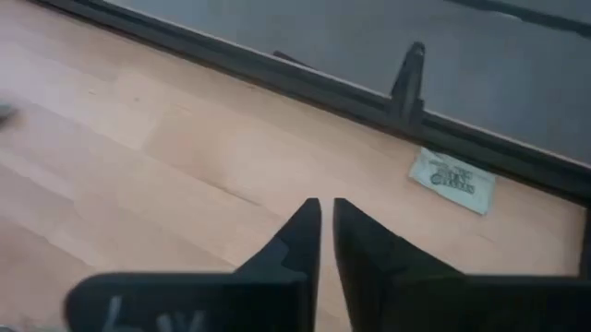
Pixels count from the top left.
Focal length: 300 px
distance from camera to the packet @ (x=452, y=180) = 0.24 m.
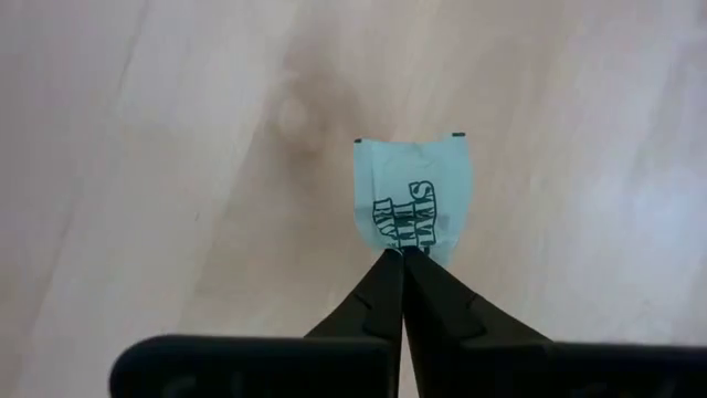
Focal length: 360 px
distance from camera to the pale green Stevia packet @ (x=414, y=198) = 0.10 m.
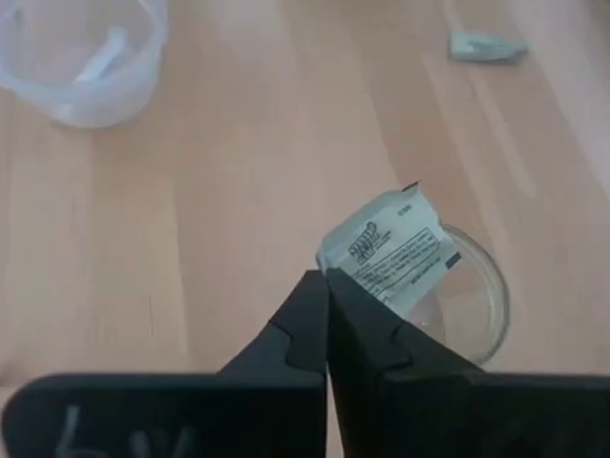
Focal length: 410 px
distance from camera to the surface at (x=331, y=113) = 0.28 m.
